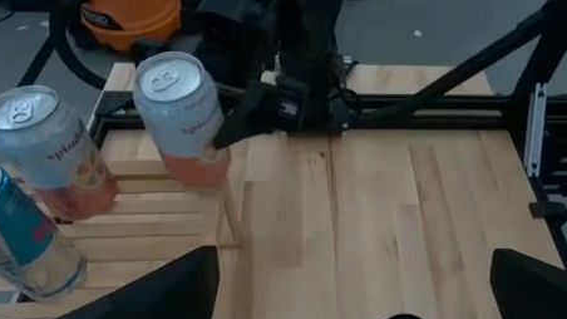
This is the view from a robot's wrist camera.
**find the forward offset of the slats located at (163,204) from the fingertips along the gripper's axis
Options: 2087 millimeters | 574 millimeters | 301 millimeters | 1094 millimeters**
301 millimeters

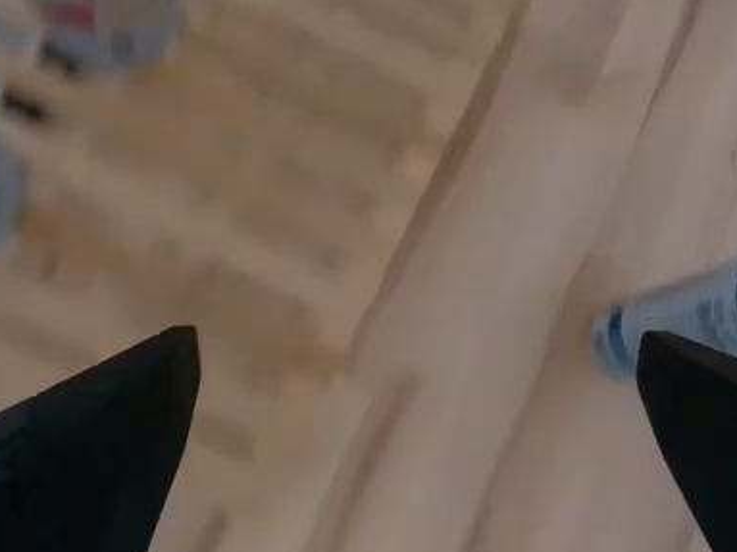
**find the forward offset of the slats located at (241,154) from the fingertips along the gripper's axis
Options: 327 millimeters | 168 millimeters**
168 millimeters

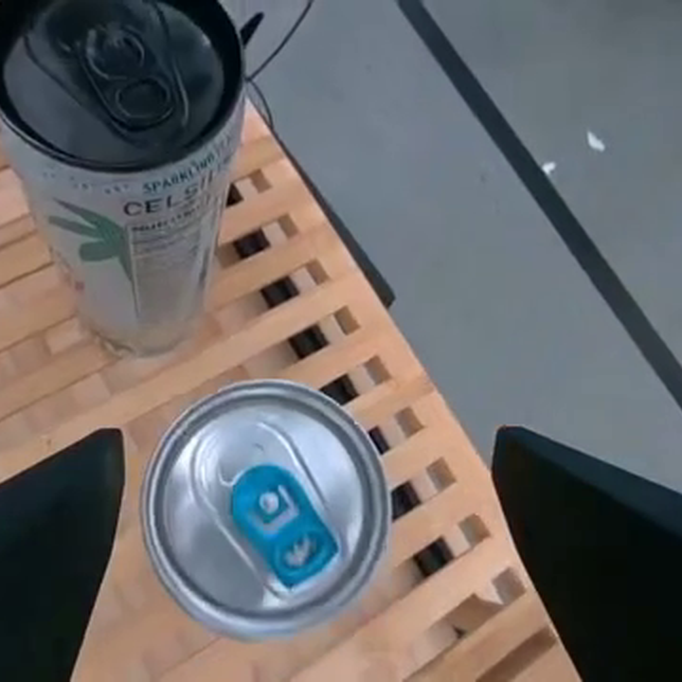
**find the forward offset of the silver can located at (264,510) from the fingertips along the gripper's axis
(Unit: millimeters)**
11 millimeters

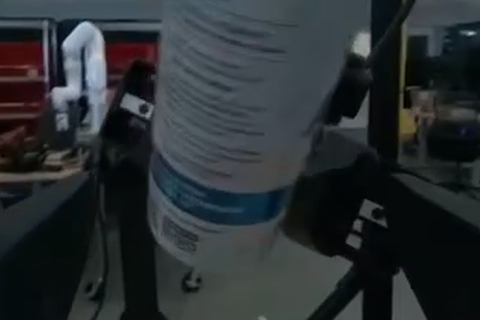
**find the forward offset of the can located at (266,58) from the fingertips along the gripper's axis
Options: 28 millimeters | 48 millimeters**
28 millimeters

